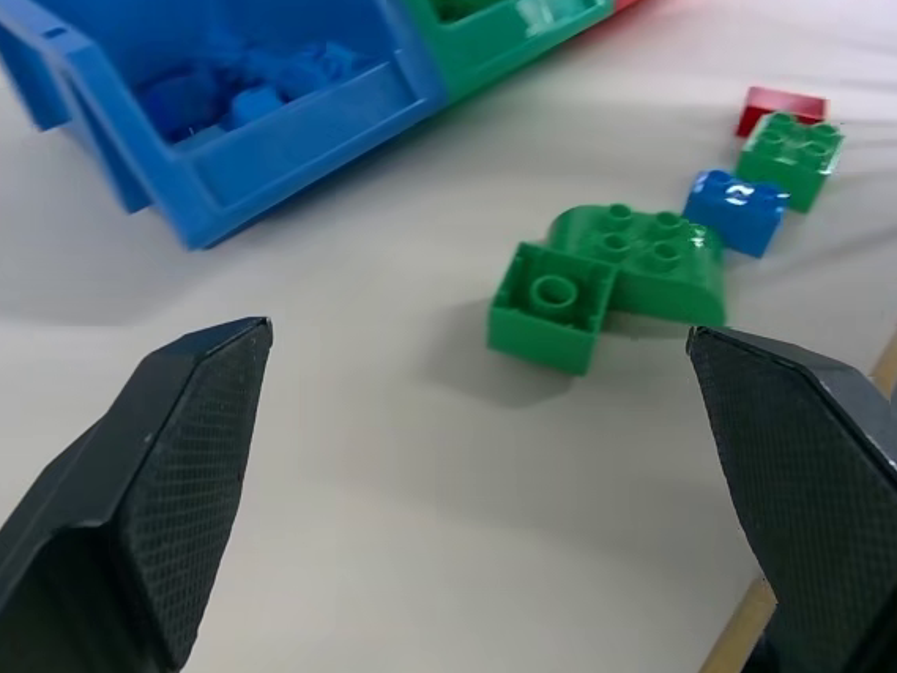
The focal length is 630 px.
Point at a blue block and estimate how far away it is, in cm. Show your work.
Location: (740, 210)
Endpoints: (690, 196), (779, 226)
Span in the image = √((779 - 690)² + (226 - 196)²) = 94 px
Physical span ≈ 3.2 cm
Distance from the camera = focal length · physical span / span in the image = 630 · 3.2 / 94 = 21.4 cm
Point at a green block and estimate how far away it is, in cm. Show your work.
Location: (547, 312)
Endpoints: (533, 362), (564, 254)
Span in the image = √((564 - 533)² + (362 - 254)²) = 112 px
Physical span ≈ 3.5 cm
Distance from the camera = focal length · physical span / span in the image = 630 · 3.5 / 112 = 19.7 cm
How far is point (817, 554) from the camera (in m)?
0.07
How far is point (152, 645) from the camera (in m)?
0.07
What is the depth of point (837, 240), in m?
0.23
